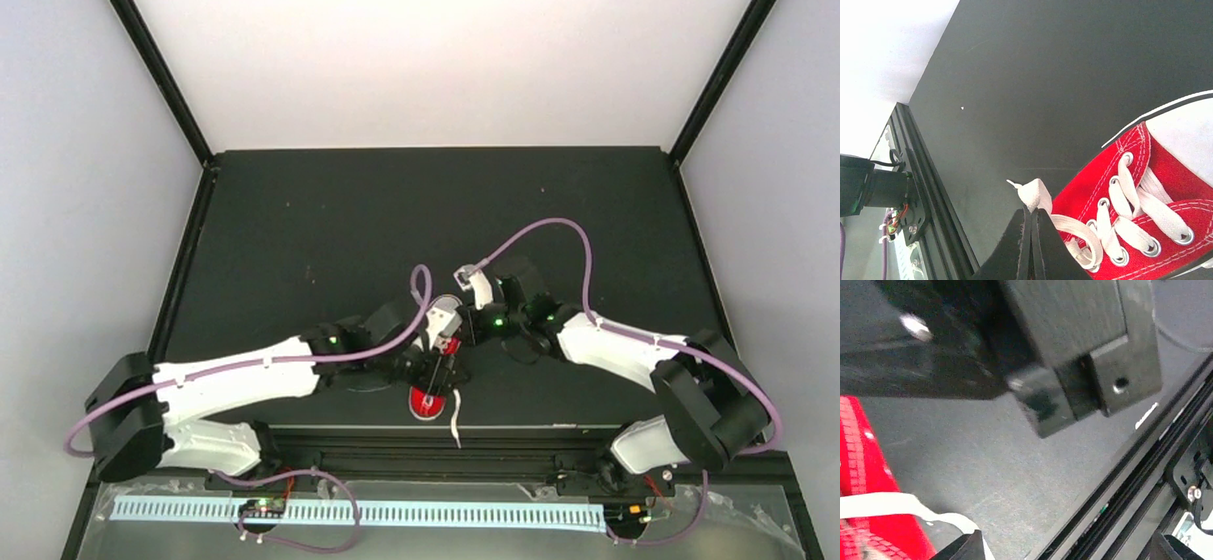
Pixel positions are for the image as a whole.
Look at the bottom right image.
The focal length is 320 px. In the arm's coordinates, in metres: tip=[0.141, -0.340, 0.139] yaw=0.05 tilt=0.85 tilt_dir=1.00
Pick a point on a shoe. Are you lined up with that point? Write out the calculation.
Shoe: at (843, 511)
Spot straight below the gripper: (957, 527)
Gap right in the image ≈ -0.061 m
Gap up in the image ≈ 0.010 m
Image right, in the arm's axes = (cos(yaw), sin(yaw)) = (cos(0.05), sin(0.05)) = (0.999, 0.050)
Image up, in the arm's axes = (-sin(yaw), cos(yaw)) = (-0.050, 0.999)
Move = gap right * image right + gap up * image up = -0.061 * (0.999, 0.050) + 0.010 * (-0.050, 0.999) = (-0.061, 0.007) m
Goal = tip + move = (0.141, -0.340) + (-0.061, 0.007) = (0.080, -0.333) m
Distance to move = sqrt((-0.061)^2 + 0.007^2) = 0.061 m
Lined up (within 0.02 m)? 0.061 >= 0.02, so no
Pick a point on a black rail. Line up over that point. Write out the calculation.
Black rail: at (1145, 511)
Spot straight below the gripper: (957, 527)
Gap right in the image ≈ 0.171 m
Gap up in the image ≈ 0.010 m
Image right, in the arm's axes = (cos(yaw), sin(yaw)) = (cos(0.05), sin(0.05)) = (0.999, 0.050)
Image up, in the arm's axes = (-sin(yaw), cos(yaw)) = (-0.050, 0.999)
Move = gap right * image right + gap up * image up = 0.171 * (0.999, 0.050) + 0.010 * (-0.050, 0.999) = (0.170, 0.019) m
Goal = tip + move = (0.141, -0.340) + (0.170, 0.019) = (0.311, -0.321) m
Distance to move = sqrt(0.170^2 + 0.019^2) = 0.171 m
Lined up before the move (within 0.02 m)? 0.171 >= 0.02, so no
